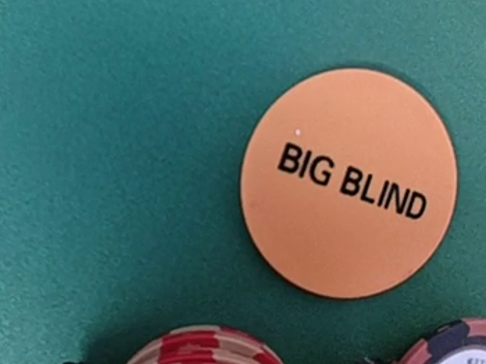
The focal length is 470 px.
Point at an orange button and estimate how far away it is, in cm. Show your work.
Position in the image: (350, 171)
Edges: (349, 70), (349, 298)
Span in pixels = 298 - 70 = 228 px
True span ≈ 4.9 cm
Distance = focal length * true span / span in pixels = 470 * 4.9 / 228 = 10.1 cm
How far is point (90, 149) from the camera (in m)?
0.096
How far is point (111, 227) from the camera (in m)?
0.096
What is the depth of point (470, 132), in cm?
10.1
